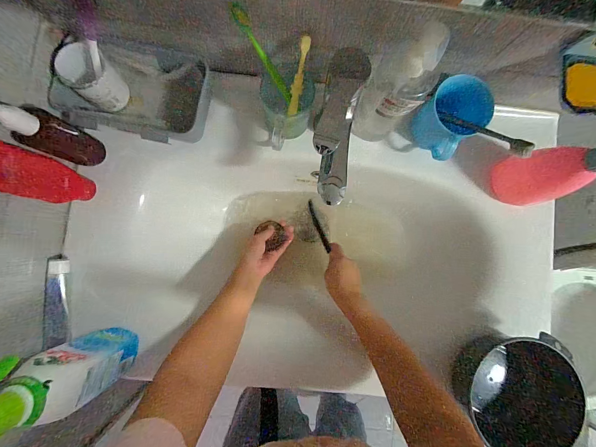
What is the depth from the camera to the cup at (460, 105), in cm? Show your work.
Edge pixels: (480, 79), (421, 149)
Physical span across the view ≈ 13.8 cm
Span in the image = √((480 − 421)² + (149 − 79)²) = 92 px
Focal length ≈ 280 px
Depth = focal length × physical span ÷ span in the image = 280 × 13.8 ÷ 92 = 42.0 cm
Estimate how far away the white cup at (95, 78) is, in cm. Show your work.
Edge pixels: (60, 43), (125, 108)
Physical span across the view ≈ 13.5 cm
Span in the image = √((125 − 60)² + (108 − 43)²) = 92 px
Depth = focal length × physical span ÷ span in the image = 280 × 13.5 ÷ 92 = 41.1 cm
